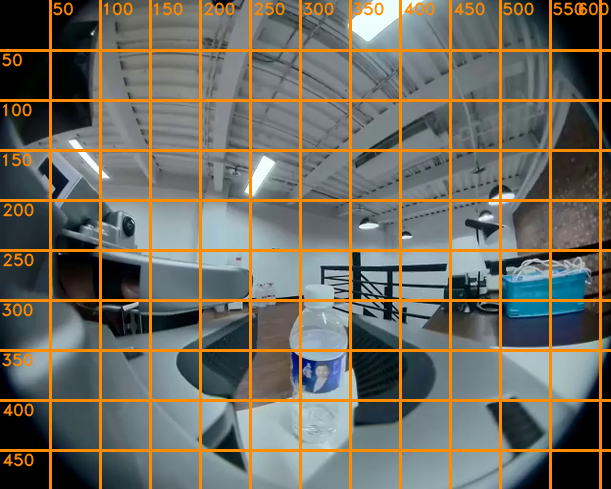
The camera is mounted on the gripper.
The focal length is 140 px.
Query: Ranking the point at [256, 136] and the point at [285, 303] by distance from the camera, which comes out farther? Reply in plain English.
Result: It would be the point at [285, 303].
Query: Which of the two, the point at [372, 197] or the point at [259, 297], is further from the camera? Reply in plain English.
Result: I'd go with the point at [372, 197].
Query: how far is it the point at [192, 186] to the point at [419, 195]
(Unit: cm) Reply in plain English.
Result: Best guess: 561 cm.
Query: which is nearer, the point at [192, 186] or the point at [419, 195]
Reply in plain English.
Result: The point at [192, 186] is nearer.
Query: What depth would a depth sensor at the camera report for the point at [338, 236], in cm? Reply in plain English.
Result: 432 cm.
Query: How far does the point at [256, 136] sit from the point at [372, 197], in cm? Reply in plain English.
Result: Straight line: 295 cm.
